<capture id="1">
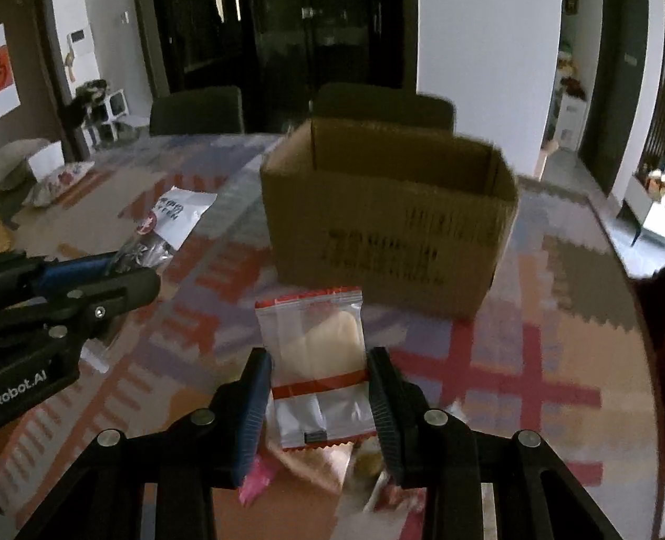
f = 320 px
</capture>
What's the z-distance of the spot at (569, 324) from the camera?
12.5in
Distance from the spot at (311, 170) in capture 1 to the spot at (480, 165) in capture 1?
8.4in
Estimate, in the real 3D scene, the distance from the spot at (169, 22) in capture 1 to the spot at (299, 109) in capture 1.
42.1in
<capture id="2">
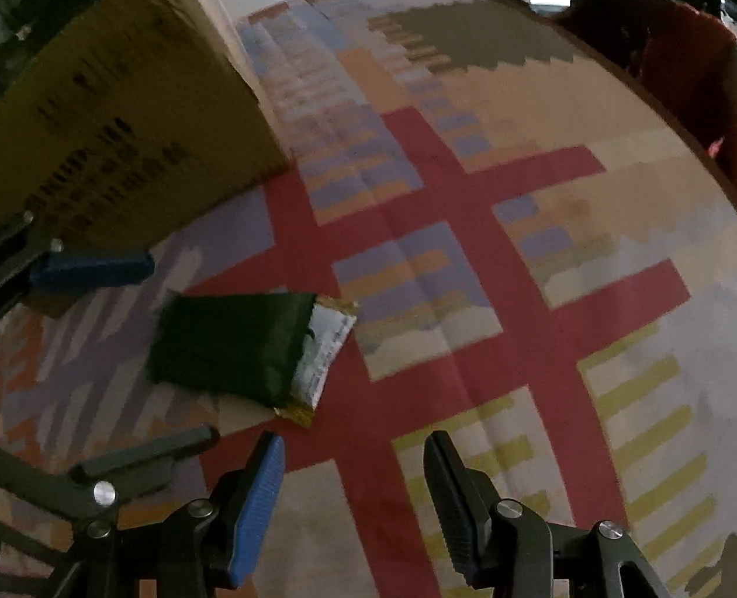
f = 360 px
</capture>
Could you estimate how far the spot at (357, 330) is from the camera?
6.3in
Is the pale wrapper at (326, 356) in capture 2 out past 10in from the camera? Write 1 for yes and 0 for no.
0
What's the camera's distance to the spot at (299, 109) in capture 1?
61.4in
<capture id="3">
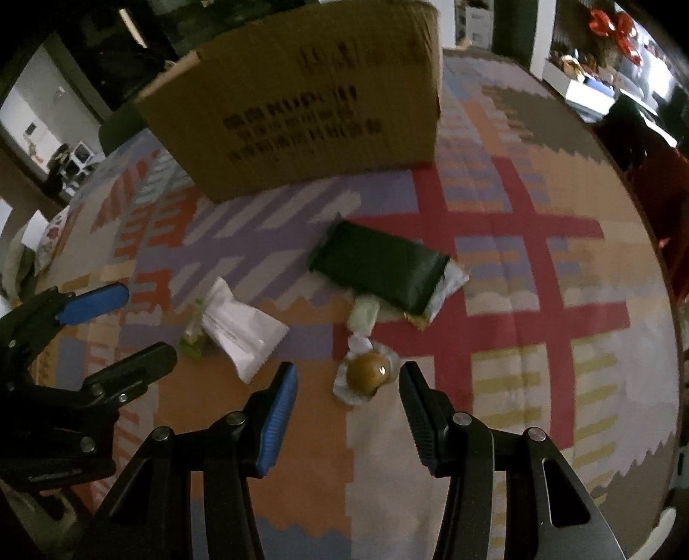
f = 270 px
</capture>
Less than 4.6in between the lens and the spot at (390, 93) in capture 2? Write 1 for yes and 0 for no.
0
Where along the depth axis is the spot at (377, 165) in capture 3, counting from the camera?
8.4in
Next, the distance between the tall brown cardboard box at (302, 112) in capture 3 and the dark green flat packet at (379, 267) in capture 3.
5.0in
